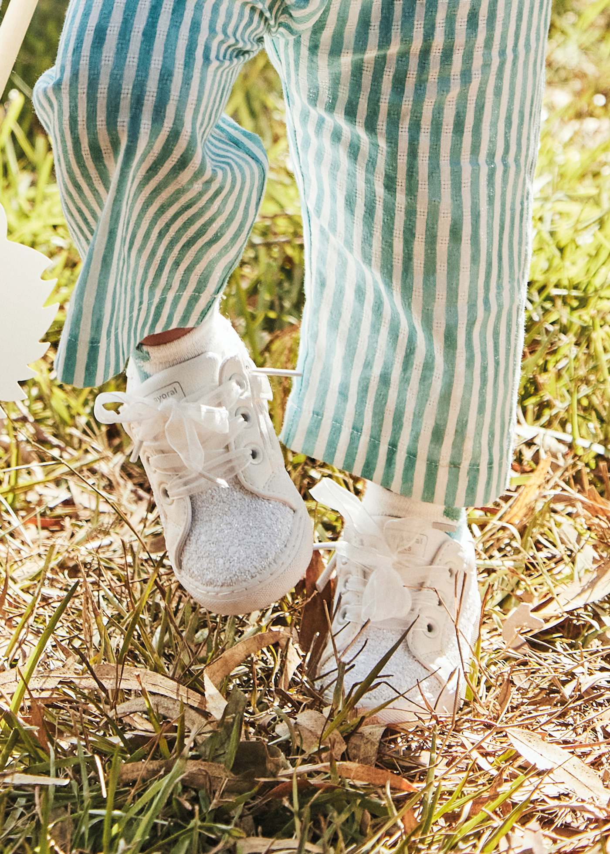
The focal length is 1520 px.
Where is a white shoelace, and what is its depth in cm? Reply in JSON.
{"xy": [191, 429], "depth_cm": 75.2}
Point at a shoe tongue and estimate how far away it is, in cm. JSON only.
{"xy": [181, 379], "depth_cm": 76.3}
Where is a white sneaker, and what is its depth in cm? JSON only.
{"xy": [218, 478], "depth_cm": 76.0}
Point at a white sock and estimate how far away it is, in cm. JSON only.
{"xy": [186, 346], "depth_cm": 76.2}
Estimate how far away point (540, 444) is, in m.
0.970
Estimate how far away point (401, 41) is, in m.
0.695
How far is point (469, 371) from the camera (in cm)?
74.6
